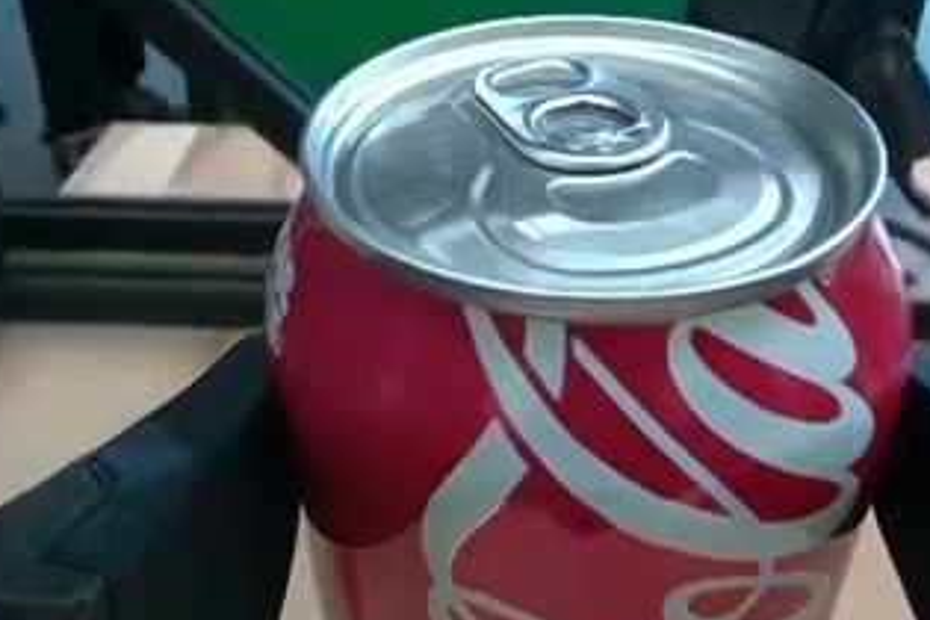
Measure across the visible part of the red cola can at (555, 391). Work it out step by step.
True size ≈ 5.6 cm
Edges: (281, 391), (901, 391)
Apparent size = 901 - 281 = 620 px
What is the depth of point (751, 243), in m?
0.080
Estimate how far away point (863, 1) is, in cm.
34.4
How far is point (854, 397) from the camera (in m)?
0.081
